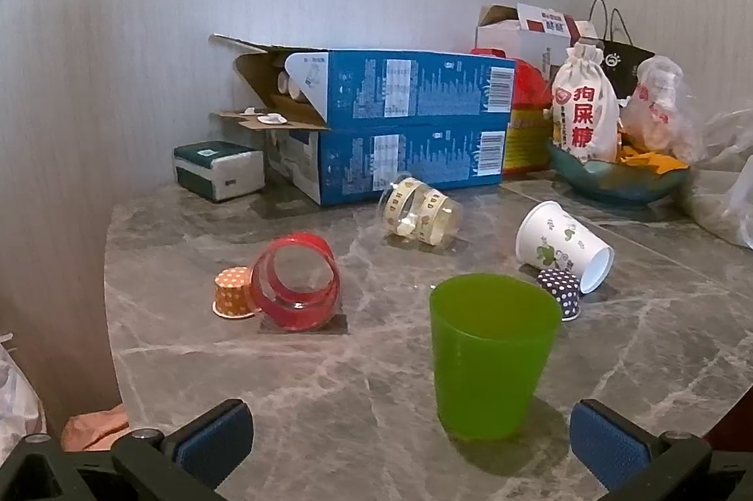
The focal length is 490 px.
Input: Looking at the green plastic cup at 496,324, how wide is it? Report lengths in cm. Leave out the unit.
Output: 6.1
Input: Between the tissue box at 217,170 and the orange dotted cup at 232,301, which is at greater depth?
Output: tissue box
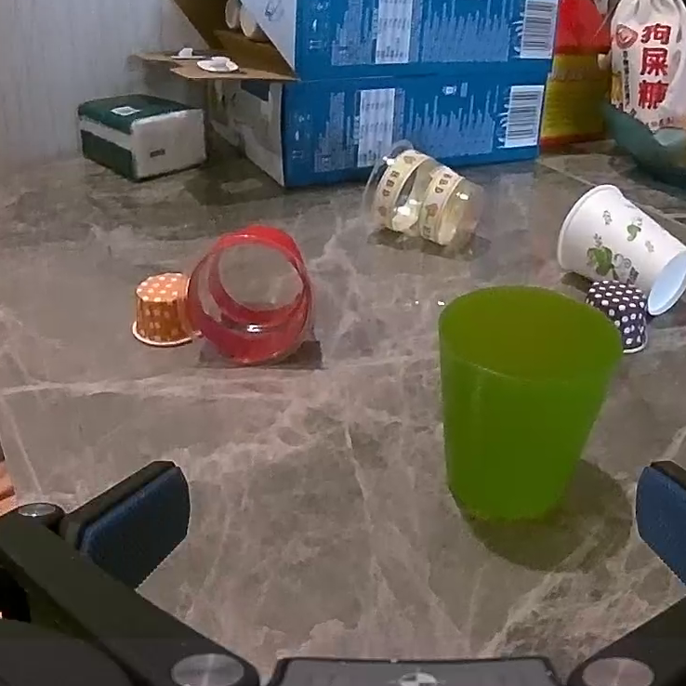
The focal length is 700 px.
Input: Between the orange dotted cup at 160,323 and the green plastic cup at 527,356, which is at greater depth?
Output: orange dotted cup
